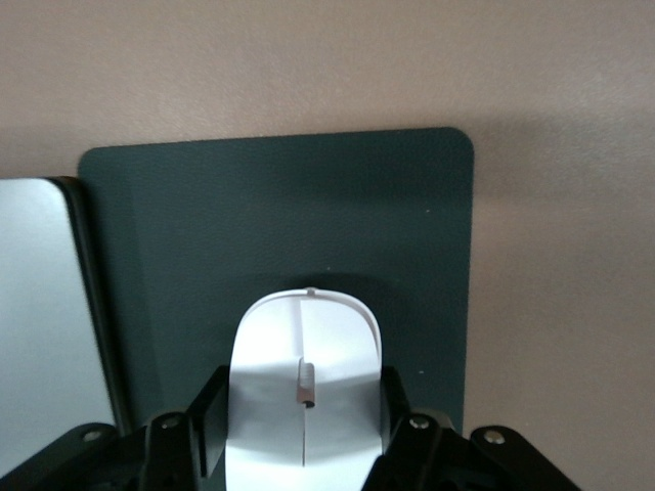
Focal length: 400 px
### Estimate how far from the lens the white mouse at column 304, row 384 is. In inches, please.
Close to 5.4 inches.

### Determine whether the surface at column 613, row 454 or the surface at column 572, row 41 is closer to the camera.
Should be the surface at column 572, row 41.

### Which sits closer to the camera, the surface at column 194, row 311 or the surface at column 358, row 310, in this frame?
Should be the surface at column 358, row 310.

